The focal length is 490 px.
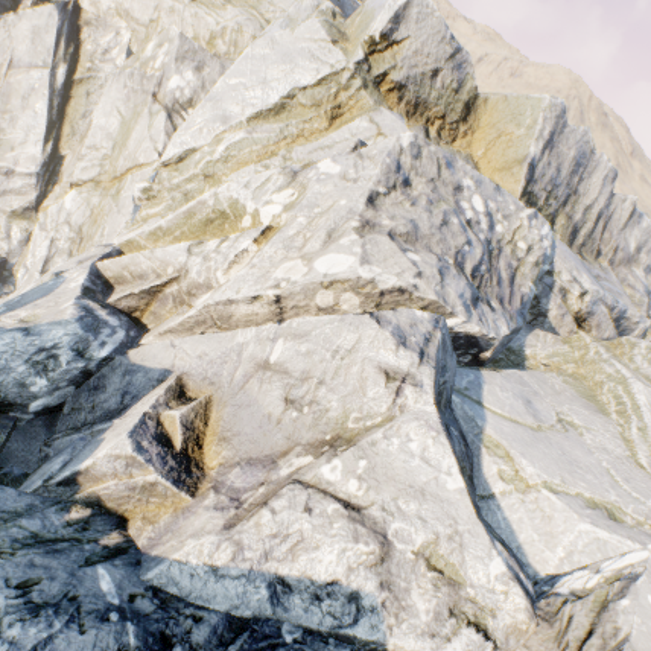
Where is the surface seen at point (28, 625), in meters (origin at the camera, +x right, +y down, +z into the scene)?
(-2.83, 2.86, 4.17)

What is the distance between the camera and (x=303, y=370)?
767 cm

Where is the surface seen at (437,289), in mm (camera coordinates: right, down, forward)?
(2146, -643, 9843)

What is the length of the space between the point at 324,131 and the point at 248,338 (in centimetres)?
1192

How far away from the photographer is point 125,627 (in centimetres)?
440

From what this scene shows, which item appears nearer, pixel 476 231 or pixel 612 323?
pixel 476 231

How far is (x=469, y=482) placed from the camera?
25.9ft

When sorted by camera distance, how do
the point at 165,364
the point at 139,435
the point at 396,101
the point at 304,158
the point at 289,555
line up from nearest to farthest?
1. the point at 289,555
2. the point at 139,435
3. the point at 165,364
4. the point at 304,158
5. the point at 396,101

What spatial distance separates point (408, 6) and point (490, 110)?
16.2 feet

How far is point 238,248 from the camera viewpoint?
10188 mm

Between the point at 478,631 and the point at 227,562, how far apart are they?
271 centimetres

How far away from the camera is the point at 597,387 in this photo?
12.7 meters

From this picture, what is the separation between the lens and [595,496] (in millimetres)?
7757

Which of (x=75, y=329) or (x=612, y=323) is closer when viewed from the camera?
(x=75, y=329)

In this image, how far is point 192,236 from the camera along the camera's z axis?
12.1 meters

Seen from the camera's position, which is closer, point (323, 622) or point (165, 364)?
point (323, 622)

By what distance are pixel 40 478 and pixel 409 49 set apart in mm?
18095

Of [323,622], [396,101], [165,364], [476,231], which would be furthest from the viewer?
[396,101]

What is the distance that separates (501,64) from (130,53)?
6070cm

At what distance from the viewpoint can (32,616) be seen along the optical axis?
4301mm

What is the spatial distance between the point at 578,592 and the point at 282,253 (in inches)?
283

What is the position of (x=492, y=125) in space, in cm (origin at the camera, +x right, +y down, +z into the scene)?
(627, -751, 2007)

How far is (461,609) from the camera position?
15.9ft
